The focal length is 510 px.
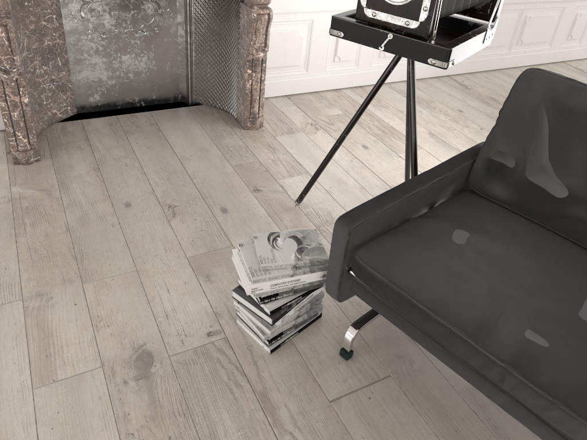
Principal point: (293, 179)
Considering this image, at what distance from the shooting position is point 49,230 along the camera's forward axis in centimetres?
231

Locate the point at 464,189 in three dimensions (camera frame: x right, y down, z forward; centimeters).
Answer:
(70, 4, 208)

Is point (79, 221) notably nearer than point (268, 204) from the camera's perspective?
Yes

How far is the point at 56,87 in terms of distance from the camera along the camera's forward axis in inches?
122

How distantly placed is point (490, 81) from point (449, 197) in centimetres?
296

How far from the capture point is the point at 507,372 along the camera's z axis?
1.27m

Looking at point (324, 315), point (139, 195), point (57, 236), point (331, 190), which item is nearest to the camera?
point (324, 315)

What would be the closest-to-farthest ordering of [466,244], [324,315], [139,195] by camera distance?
[466,244], [324,315], [139,195]

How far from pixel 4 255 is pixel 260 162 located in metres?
1.39

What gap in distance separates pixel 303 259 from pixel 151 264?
0.78 m

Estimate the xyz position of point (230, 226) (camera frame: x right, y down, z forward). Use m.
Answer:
(-0.31, 0.23, 2.45)

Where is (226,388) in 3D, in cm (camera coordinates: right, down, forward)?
(-23, 71, 171)

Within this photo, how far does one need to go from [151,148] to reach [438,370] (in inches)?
78.9

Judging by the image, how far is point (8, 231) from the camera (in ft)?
7.47

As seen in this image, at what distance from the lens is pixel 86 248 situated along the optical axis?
2231mm

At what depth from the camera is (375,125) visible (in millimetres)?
3555

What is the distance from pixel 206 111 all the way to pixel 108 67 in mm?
681

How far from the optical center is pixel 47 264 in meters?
2.13

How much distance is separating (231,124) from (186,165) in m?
0.60

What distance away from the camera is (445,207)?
188 centimetres

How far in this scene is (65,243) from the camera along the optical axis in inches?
88.4

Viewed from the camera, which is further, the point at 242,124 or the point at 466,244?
the point at 242,124

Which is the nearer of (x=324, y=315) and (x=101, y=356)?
(x=101, y=356)
